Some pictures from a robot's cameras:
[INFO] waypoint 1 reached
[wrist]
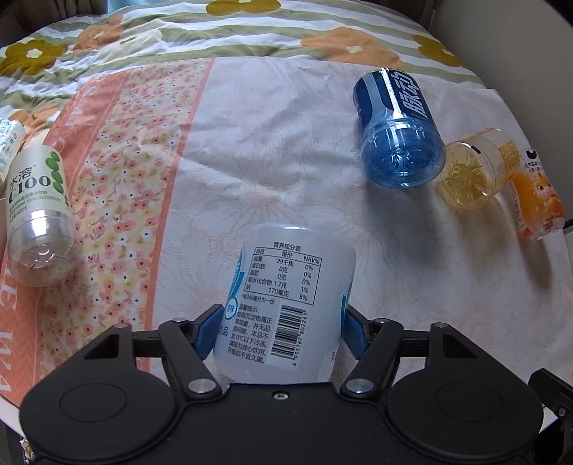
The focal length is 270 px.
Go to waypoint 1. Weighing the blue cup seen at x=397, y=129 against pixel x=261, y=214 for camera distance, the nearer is the blue cup seen at x=397, y=129.
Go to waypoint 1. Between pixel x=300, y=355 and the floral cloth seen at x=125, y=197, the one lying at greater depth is the floral cloth seen at x=125, y=197.
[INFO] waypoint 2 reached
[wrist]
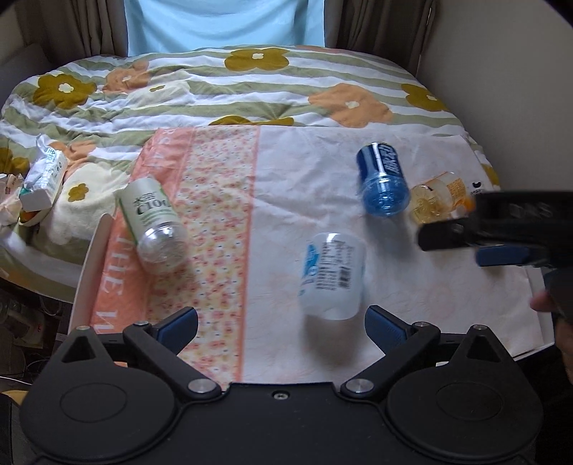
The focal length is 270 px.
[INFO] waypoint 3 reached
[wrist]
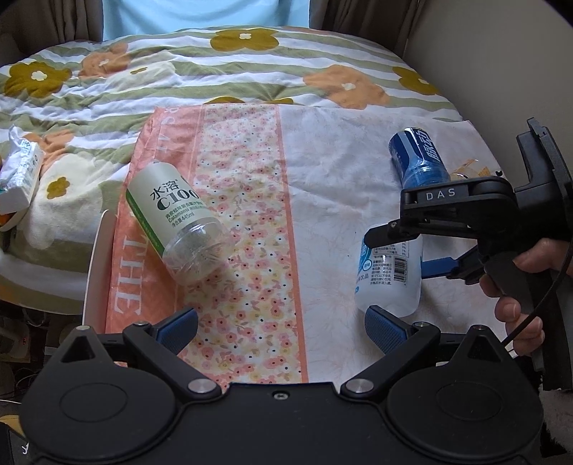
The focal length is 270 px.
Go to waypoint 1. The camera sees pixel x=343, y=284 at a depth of 11.4 centimeters.
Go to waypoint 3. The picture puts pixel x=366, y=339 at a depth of 23.5 centimeters.
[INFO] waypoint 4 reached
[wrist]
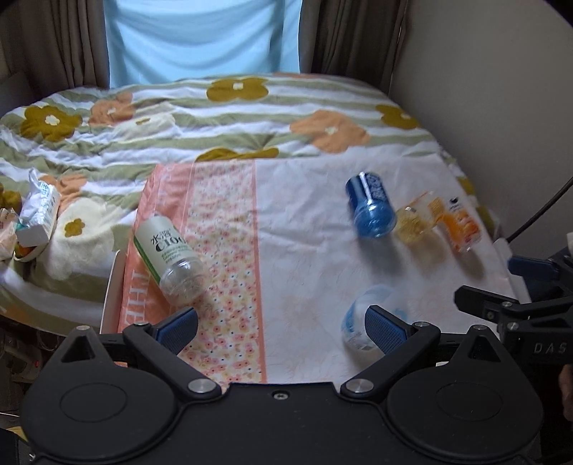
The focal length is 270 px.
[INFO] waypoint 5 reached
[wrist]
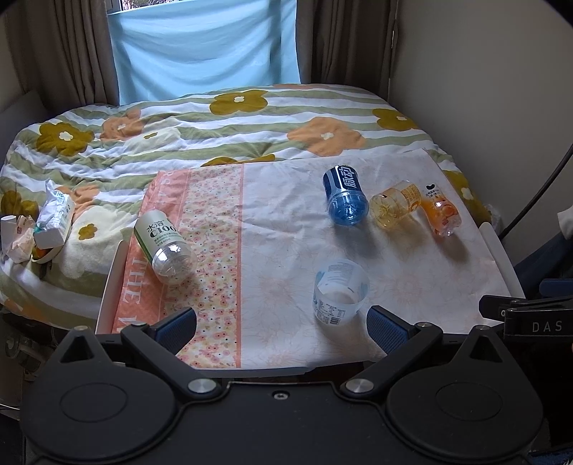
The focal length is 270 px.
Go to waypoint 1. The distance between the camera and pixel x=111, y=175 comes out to 19.0 centimeters.
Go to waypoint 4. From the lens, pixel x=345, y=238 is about 38.7 centimeters away.
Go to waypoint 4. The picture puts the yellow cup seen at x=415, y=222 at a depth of 35.9 centimeters.
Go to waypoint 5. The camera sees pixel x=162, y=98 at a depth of 135.2 centimeters.
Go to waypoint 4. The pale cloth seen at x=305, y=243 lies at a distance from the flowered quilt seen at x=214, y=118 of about 72.0 centimeters.
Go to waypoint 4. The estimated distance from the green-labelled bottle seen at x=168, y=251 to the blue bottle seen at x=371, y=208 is 26.7 centimeters.
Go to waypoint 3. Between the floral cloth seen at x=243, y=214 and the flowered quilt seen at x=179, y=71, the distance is 71.9 centimeters.
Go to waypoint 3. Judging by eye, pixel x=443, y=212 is 16.2 centimeters from the camera.
